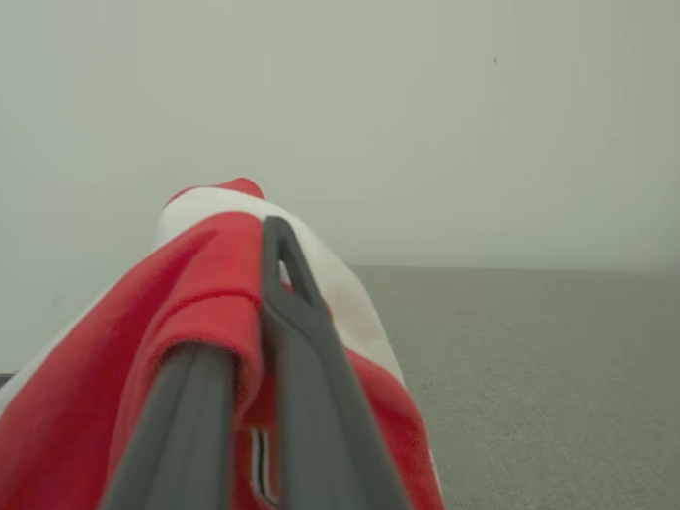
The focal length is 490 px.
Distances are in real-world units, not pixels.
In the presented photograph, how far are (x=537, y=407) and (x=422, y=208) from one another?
0.329 metres

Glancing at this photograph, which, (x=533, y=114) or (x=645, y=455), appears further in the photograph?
(x=533, y=114)

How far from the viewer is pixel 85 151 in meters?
0.551

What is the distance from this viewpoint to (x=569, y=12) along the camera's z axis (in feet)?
1.866

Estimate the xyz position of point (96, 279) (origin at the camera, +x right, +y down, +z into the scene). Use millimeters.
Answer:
(-335, 37, 641)

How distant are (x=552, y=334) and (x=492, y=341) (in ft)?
0.183

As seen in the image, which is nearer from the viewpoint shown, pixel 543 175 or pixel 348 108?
pixel 348 108

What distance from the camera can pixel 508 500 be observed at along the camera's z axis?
0.315 m

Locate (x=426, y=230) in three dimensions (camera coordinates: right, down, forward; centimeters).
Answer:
(11.2, -3.4, 68.4)

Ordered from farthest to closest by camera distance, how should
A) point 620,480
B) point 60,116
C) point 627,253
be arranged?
point 627,253, point 60,116, point 620,480

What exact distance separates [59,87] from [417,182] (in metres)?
0.451

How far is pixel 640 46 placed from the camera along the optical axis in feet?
1.980

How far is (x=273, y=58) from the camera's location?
21.11 inches

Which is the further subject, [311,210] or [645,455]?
[311,210]

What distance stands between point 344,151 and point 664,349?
13.96 inches

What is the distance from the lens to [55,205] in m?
0.579

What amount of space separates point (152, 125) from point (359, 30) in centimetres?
26.0

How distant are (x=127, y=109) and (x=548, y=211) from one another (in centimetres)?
54.5

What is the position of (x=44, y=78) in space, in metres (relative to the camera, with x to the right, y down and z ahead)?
(-0.334, -0.203, 0.499)

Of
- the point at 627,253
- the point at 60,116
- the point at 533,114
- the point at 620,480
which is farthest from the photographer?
the point at 627,253

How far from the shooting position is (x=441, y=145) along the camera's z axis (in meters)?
0.625

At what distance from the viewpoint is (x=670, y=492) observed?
0.334m

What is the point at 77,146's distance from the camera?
1.788ft
